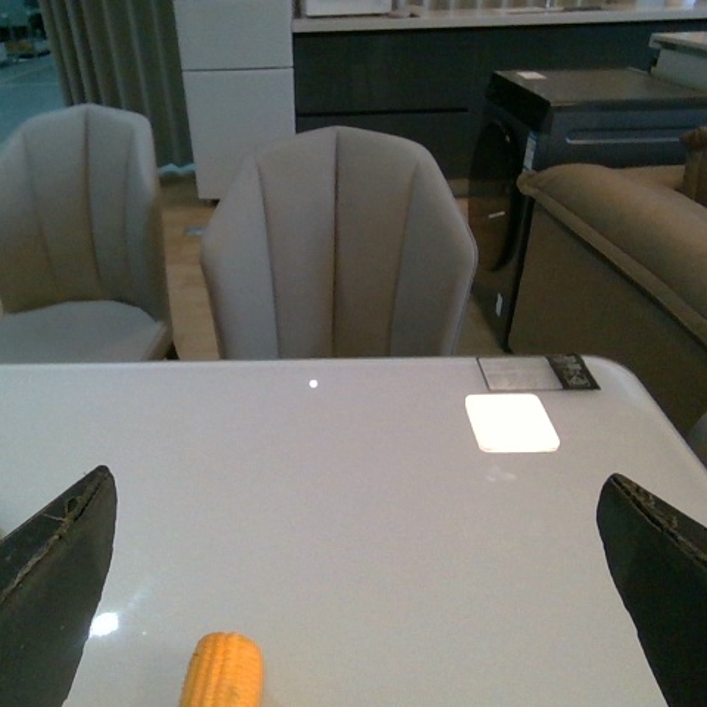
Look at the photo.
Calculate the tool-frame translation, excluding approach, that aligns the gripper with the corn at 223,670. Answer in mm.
It's 62 mm left and 286 mm down.
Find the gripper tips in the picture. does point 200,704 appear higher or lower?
Point 200,704 is lower in the picture.
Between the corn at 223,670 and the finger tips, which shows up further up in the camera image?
In the camera image, the finger tips appear further up.
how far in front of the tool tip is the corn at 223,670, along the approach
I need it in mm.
Close to 145 mm.
